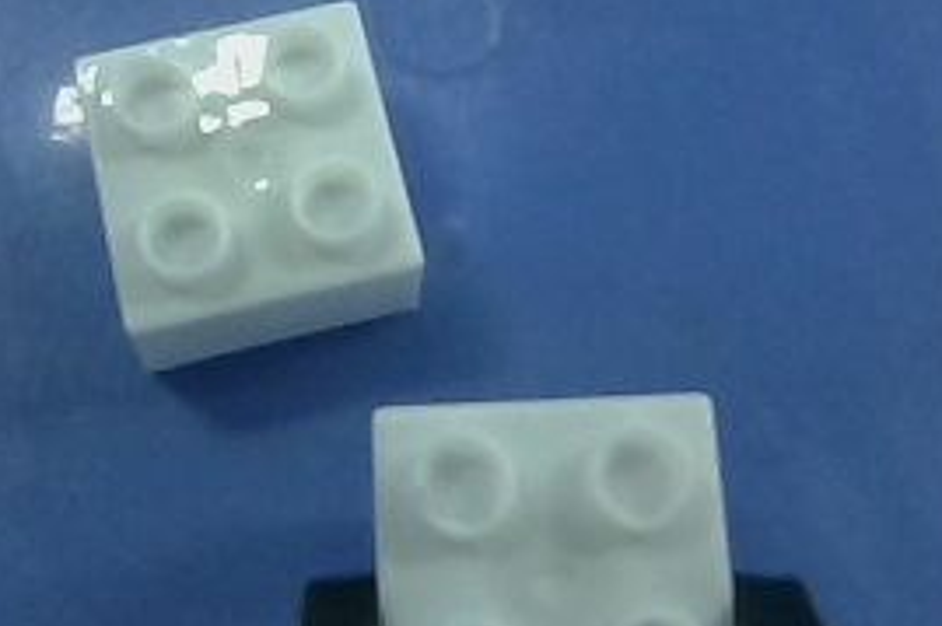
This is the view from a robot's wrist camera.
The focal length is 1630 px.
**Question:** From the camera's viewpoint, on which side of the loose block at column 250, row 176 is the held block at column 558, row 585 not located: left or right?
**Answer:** left

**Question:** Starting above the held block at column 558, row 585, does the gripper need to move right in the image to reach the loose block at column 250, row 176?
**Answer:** no

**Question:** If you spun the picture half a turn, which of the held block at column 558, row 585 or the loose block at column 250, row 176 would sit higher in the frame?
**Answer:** the held block

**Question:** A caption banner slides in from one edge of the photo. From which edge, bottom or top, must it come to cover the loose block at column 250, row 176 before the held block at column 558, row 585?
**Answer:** top

